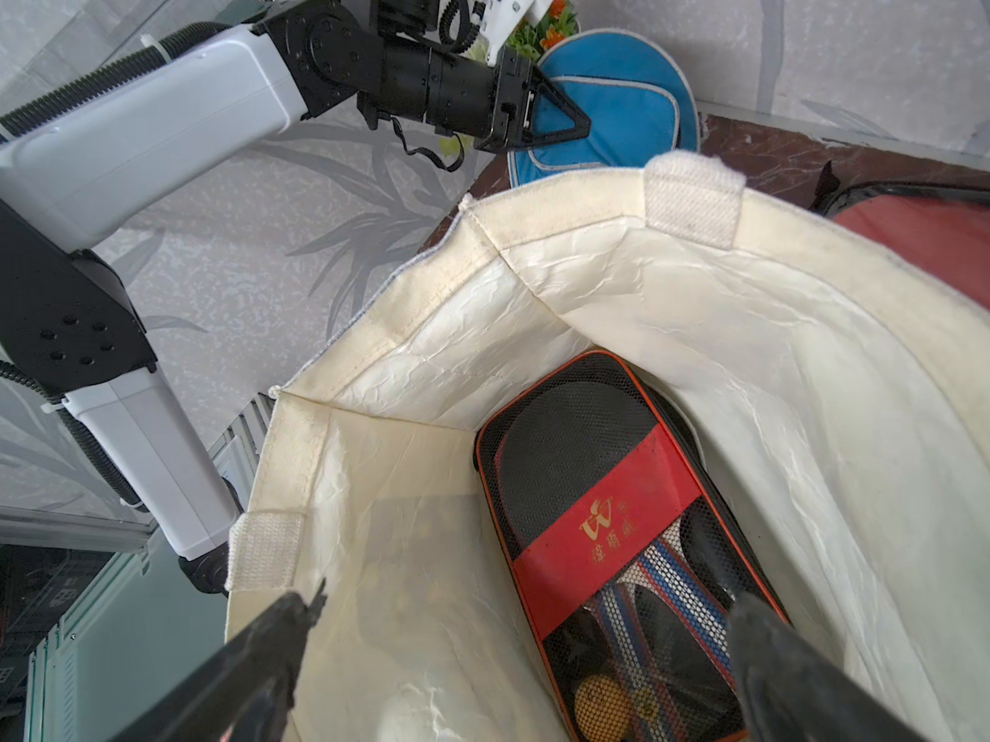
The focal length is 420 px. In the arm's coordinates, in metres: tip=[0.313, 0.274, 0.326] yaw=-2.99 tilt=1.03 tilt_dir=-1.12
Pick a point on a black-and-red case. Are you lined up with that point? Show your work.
Black-and-red case: at (631, 560)
Where the gripper would land if lowered straight down: (665, 616)
Offset right in the picture ≈ -0.019 m
Offset up in the picture ≈ 0.035 m
Picture right, in the arm's axes = (cos(yaw), sin(yaw)) = (cos(-2.99), sin(-2.99)) = (-0.989, -0.151)
Picture up, in the arm's axes = (-sin(yaw), cos(yaw)) = (0.151, -0.989)
Move = offset right · picture right + offset up · picture up = -0.019 · (-0.989, -0.151) + 0.035 · (0.151, -0.989) = (0.024, -0.032) m
Target = tip + move = (0.313, 0.274) + (0.024, -0.032) = (0.337, 0.242) m
Length of the move = √(0.024² + (-0.032)²) = 0.040 m
Lined up (within 0.02 m)? 0.040 ≥ 0.02, so no
